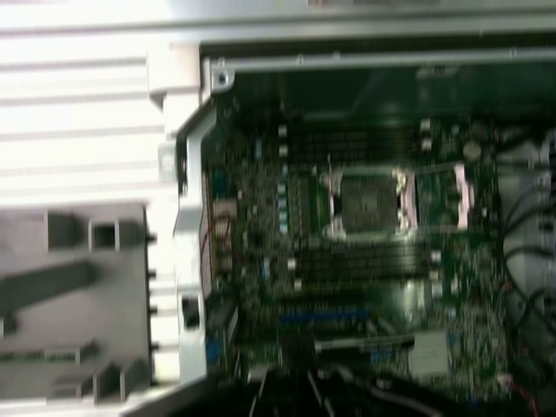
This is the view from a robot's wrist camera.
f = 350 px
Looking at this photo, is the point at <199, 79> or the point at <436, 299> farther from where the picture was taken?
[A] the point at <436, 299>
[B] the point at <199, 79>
A
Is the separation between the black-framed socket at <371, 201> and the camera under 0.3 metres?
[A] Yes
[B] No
B
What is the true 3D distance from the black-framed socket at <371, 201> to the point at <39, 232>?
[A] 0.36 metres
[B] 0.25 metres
A
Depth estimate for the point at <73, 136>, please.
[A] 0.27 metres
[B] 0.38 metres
B
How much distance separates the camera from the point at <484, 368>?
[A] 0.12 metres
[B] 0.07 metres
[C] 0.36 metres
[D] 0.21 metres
C
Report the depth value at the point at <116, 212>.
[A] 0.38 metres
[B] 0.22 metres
A
